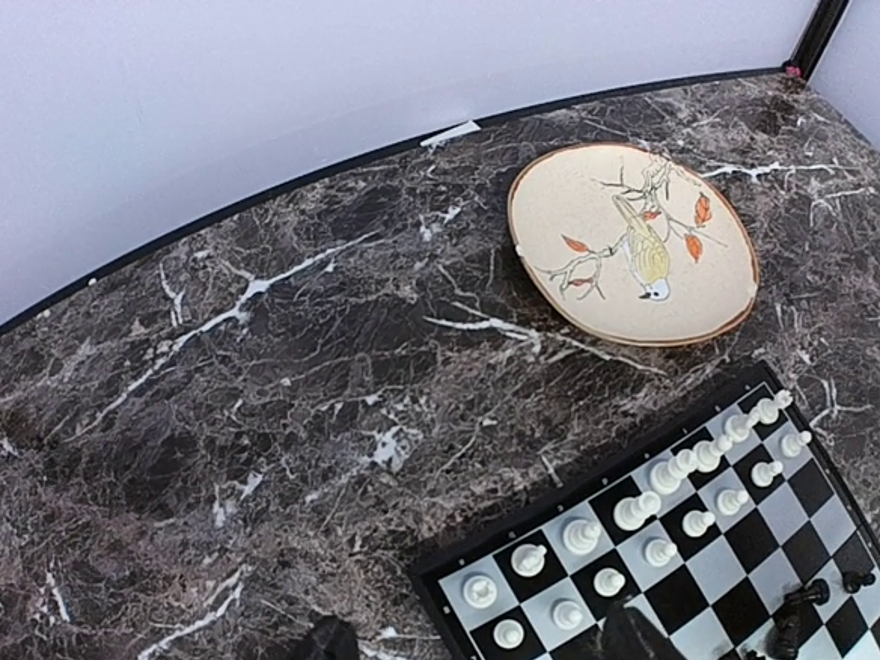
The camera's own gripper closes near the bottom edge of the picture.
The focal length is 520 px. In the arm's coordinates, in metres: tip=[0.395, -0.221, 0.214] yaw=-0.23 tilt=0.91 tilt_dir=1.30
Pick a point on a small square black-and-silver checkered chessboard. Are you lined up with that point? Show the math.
Small square black-and-silver checkered chessboard: at (802, 528)
Going straight down, the gripper lands at: (462, 624)
Gap right in the picture ≈ 0.221 m
Gap up in the picture ≈ 0.038 m
Picture right, in the arm's axes = (cos(yaw), sin(yaw)) = (cos(-0.23), sin(-0.23)) = (0.974, -0.228)
Picture up, in the arm's axes = (-sin(yaw), cos(yaw)) = (0.228, 0.974)
Move = gap right × picture right + gap up × picture up = 0.221 × (0.974, -0.228) + 0.038 × (0.228, 0.974) = (0.224, -0.013) m
Goal = tip + move = (0.395, -0.221) + (0.224, -0.013) = (0.619, -0.234) m
Distance to move = √(0.224² + (-0.013)²) = 0.224 m
Lined up (within 0.02 m)? 0.224 ≥ 0.02, so no
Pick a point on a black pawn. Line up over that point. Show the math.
Black pawn: at (855, 580)
Going straight down, the gripper lands at: (462, 624)
Gap right in the picture ≈ 0.260 m
Gap up in the picture ≈ -0.005 m (as if seen from straight overhead; perspective puts the point's pixel above the landing spot)
Picture right, in the arm's axes = (cos(yaw), sin(yaw)) = (cos(-0.23), sin(-0.23)) = (0.974, -0.228)
Picture up, in the arm's axes = (-sin(yaw), cos(yaw)) = (0.228, 0.974)
Move = gap right × picture right + gap up × picture up = 0.260 × (0.974, -0.228) + (-0.005) × (0.228, 0.974) = (0.252, -0.064) m
Goal = tip + move = (0.395, -0.221) + (0.252, -0.064) = (0.647, -0.285) m
Distance to move = √(0.252² + (-0.064)²) = 0.260 m
Lined up before moving (within 0.02 m)? 0.260 ≥ 0.02, so no
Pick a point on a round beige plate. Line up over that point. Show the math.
Round beige plate: at (630, 244)
Going straight down, the gripper lands at: (462, 624)
Gap right in the picture ≈ 0.130 m
Gap up in the picture ≈ 0.261 m
Picture right, in the arm's axes = (cos(yaw), sin(yaw)) = (cos(-0.23), sin(-0.23)) = (0.974, -0.228)
Picture up, in the arm's axes = (-sin(yaw), cos(yaw)) = (0.228, 0.974)
Move = gap right × picture right + gap up × picture up = 0.130 × (0.974, -0.228) + 0.261 × (0.228, 0.974) = (0.186, 0.225) m
Goal = tip + move = (0.395, -0.221) + (0.186, 0.225) = (0.581, 0.004) m
Distance to move = √(0.186² + 0.225²) = 0.292 m
Lined up before moving (within 0.02 m)? 0.292 ≥ 0.02, so no
